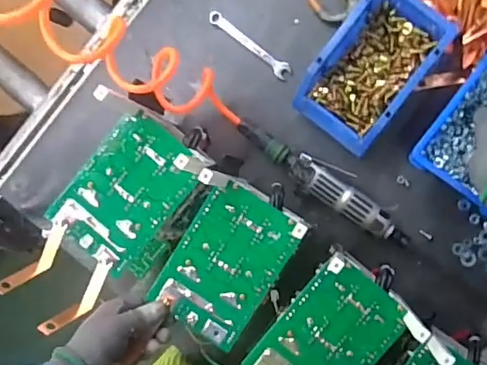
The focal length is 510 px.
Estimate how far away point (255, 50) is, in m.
0.67
